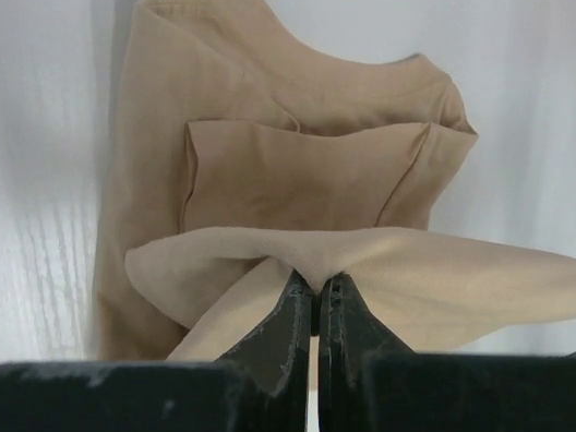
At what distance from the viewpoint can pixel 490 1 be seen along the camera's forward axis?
15.57 inches

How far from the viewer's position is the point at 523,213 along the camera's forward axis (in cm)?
49.4

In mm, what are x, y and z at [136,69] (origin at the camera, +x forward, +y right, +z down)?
(249, -76, -75)

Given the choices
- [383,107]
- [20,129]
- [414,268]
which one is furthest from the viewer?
[383,107]

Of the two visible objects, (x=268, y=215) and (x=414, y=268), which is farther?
(x=268, y=215)

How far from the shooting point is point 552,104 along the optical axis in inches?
18.90

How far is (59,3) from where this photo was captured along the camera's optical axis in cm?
23.7

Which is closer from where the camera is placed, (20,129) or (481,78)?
(20,129)

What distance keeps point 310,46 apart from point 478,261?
18.9cm

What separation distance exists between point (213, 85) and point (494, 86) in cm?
28.2

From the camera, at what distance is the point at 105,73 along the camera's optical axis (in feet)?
0.83

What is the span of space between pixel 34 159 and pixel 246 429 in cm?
24.8

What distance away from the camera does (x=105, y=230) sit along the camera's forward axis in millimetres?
268

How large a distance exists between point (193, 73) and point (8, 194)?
0.11 metres

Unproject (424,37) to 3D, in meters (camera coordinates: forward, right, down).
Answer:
(0.365, 0.109, -0.141)

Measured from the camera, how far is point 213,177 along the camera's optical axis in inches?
11.24

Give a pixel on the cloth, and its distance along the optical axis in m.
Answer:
[306, 171], 0.314 m

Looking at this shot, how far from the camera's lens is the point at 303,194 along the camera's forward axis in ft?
1.05
